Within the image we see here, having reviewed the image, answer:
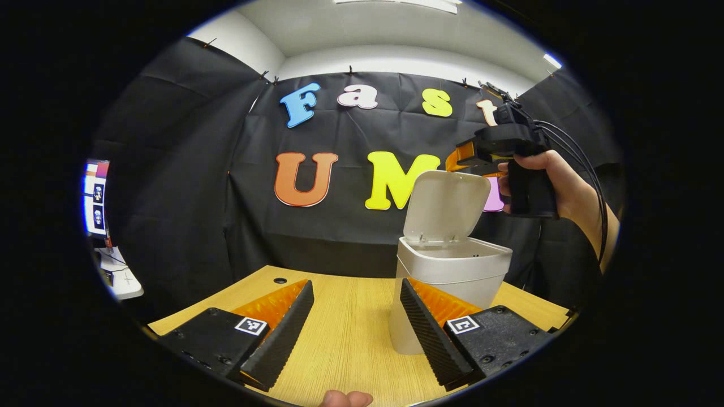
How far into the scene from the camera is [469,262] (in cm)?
20.8

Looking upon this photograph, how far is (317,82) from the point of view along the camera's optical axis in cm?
78.9

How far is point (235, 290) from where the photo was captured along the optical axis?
1.451ft

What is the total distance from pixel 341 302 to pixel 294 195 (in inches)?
20.96

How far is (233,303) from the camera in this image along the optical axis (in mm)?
368

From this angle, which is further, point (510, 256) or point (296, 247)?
point (296, 247)

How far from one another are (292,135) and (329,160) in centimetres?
25.4

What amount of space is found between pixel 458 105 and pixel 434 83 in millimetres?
213

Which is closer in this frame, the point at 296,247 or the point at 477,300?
the point at 477,300

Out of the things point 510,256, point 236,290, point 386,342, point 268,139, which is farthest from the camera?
point 268,139

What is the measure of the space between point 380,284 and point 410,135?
2.545 feet

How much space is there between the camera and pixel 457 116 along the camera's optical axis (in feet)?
2.60

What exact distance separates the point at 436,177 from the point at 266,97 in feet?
3.46

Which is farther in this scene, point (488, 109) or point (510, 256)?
point (488, 109)

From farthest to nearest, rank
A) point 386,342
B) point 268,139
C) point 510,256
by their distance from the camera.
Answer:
point 268,139
point 386,342
point 510,256

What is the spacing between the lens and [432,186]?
1.108 feet

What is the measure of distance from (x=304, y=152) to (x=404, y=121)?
1.711 ft

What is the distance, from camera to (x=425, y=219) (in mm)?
377

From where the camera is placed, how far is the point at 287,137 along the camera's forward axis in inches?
30.77

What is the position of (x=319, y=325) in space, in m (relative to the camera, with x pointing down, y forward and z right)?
(0.343, 0.364, -0.103)

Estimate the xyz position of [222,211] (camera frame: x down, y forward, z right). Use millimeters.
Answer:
(17, 671, -643)

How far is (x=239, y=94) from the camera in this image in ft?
2.06

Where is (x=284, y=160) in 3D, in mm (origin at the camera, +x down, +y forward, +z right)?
(-252, 773, -352)
